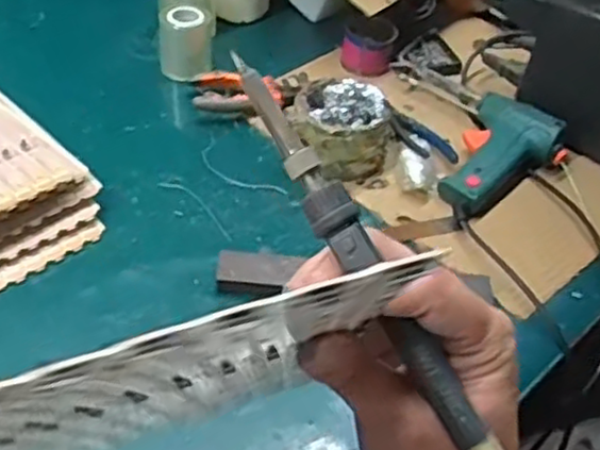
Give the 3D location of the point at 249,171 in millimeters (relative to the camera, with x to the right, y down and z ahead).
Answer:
(-48, -50, 679)

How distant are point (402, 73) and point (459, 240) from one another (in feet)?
0.77

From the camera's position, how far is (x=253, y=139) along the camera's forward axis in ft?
2.34

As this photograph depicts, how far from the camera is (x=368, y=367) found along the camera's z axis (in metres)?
0.28

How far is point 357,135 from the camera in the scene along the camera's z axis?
2.131 ft

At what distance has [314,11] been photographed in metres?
0.88

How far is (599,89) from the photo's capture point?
0.69 metres

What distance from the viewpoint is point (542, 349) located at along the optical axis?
0.58m

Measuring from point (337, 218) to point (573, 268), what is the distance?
41.3 cm

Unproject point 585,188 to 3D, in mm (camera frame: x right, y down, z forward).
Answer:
(260, -35, 702)

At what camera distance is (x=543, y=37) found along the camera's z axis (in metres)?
0.71

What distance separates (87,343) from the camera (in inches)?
21.04

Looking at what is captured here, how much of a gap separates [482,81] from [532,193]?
0.16 meters

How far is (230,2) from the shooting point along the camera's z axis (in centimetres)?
85.4

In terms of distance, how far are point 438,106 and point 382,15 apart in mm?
123

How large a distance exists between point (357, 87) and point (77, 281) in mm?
309

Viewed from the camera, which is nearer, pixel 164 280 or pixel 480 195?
pixel 164 280

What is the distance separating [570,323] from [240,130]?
34.2 centimetres

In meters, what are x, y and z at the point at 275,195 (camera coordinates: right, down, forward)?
(-0.024, -0.028, 0.662)
